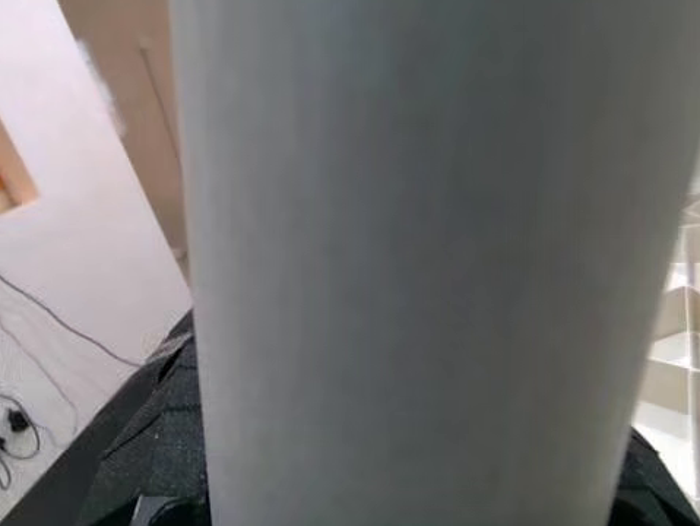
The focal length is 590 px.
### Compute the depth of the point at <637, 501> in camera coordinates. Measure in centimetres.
Close to 6.9 centimetres.

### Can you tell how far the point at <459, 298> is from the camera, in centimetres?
Roughly 4.9 centimetres.

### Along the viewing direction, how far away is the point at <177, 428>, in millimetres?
I'd estimate 68 millimetres.

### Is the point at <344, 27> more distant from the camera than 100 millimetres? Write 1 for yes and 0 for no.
0

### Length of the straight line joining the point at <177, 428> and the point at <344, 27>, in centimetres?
Estimated: 4.9 centimetres.

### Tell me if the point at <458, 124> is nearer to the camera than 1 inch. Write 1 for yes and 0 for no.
0

